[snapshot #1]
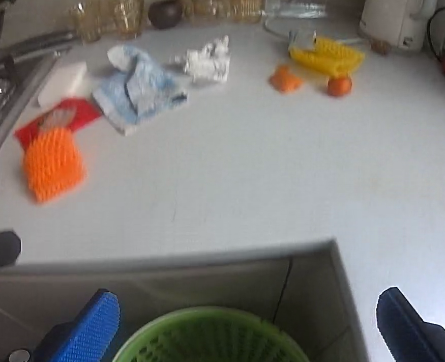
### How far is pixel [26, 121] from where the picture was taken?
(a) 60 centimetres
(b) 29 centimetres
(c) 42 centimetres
(c) 42 centimetres

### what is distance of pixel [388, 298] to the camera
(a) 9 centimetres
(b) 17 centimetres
(a) 9 centimetres

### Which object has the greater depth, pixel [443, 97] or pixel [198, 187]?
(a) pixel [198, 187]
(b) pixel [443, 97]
(b) pixel [443, 97]

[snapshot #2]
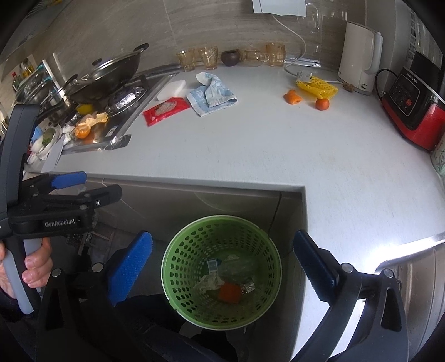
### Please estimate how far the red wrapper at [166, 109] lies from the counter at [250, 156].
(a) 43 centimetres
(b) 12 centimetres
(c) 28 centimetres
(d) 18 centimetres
(c) 28 centimetres

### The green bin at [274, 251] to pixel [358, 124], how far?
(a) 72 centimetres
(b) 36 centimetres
(b) 36 centimetres

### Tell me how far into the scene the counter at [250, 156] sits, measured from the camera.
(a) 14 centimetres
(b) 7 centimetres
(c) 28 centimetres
(c) 28 centimetres

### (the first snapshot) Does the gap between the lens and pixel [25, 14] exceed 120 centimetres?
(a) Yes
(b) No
(b) No

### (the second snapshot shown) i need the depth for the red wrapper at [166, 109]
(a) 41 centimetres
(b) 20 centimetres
(a) 41 centimetres

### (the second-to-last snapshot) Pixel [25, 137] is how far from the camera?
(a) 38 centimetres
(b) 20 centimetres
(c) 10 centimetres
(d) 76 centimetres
(a) 38 centimetres

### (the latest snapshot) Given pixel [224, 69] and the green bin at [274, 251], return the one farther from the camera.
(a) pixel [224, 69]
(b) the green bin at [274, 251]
(a) pixel [224, 69]

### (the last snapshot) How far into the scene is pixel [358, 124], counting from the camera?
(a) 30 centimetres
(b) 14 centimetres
(a) 30 centimetres

